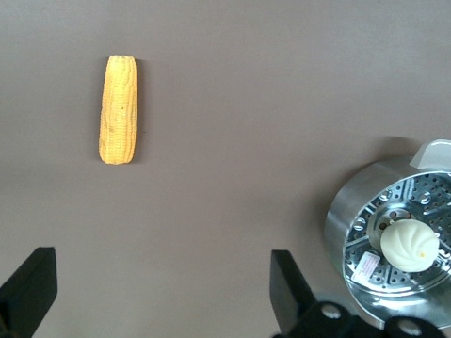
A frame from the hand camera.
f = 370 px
**The corn at pixel (x=120, y=123): how wide? No need to be exact.**
51 mm

